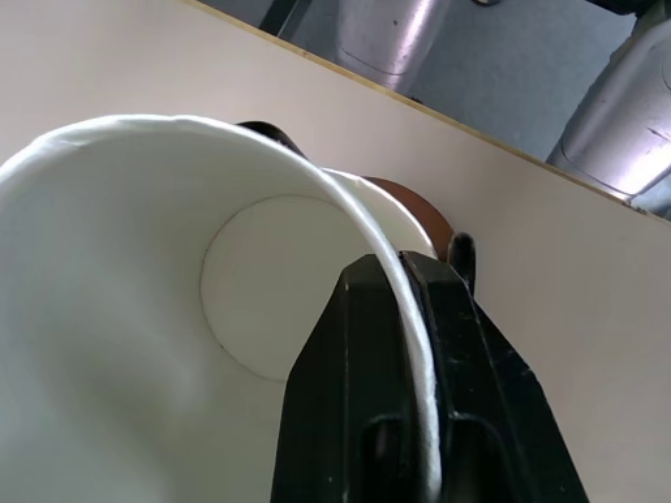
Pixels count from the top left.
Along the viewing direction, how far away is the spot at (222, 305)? It's about 5.6 in away.
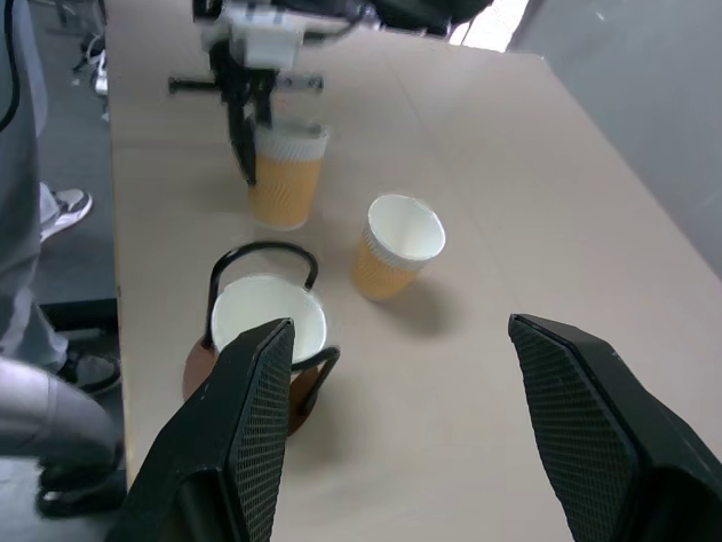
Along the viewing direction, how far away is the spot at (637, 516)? It's about 2.5 in away.
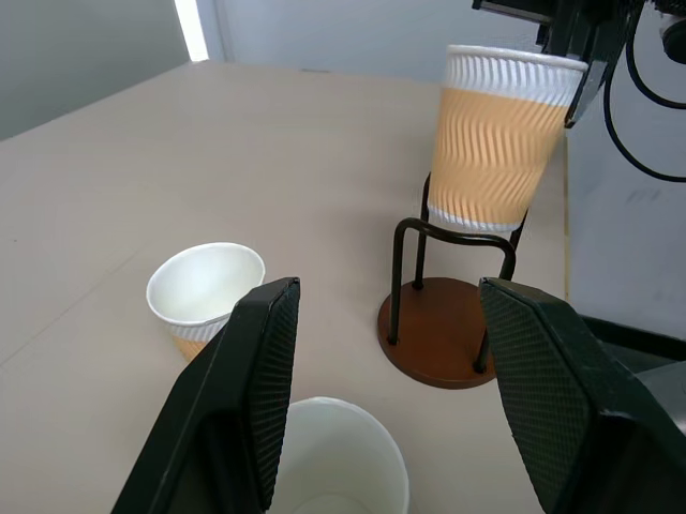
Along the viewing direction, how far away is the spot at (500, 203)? It's about 9.1 in away.
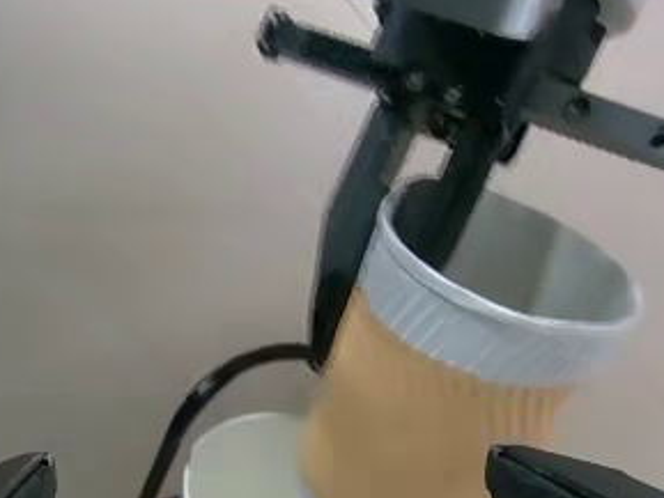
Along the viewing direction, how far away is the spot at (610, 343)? It's about 9.0 in away.
